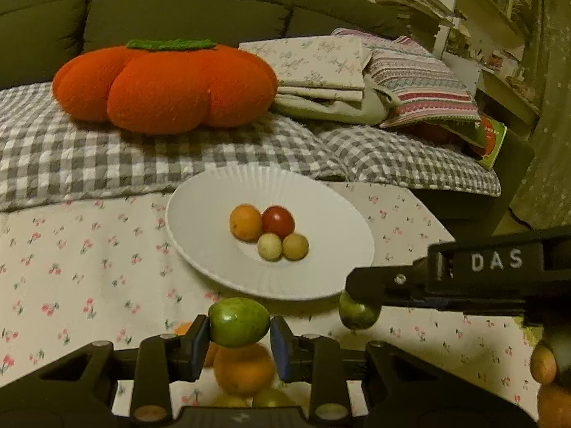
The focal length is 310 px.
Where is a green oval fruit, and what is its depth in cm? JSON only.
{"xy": [238, 320], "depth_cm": 14.7}
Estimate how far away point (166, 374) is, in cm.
7.9
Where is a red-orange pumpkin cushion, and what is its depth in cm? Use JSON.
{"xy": [142, 90], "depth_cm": 31.4}
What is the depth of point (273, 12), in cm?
69.3
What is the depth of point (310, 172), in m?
0.423
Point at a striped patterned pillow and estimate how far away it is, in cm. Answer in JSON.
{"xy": [431, 94], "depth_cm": 53.1}
